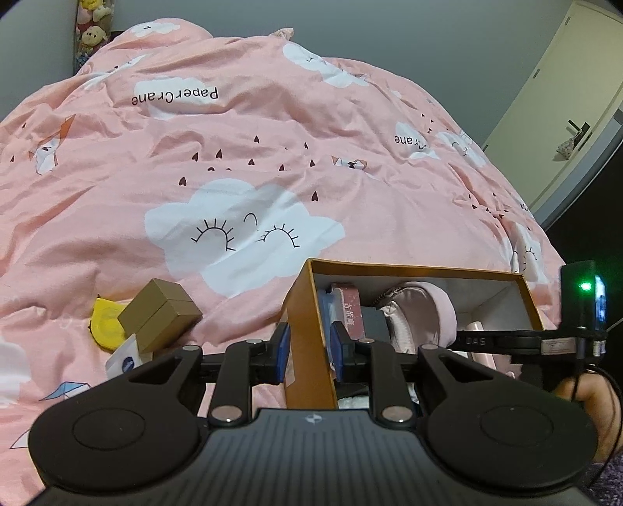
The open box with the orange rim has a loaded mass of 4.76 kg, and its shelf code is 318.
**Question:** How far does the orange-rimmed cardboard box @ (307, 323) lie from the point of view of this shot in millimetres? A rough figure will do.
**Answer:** 208

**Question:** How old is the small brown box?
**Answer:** Can't tell from the photo

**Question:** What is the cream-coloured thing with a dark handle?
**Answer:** A door

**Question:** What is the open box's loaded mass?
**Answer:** The open box's loaded mass is 4.76 kg.

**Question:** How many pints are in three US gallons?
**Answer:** There are 24 US pints in three US gallons.

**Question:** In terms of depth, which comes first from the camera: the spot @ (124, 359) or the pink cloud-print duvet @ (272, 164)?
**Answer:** spot @ (124, 359)

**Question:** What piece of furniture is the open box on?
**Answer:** Bed

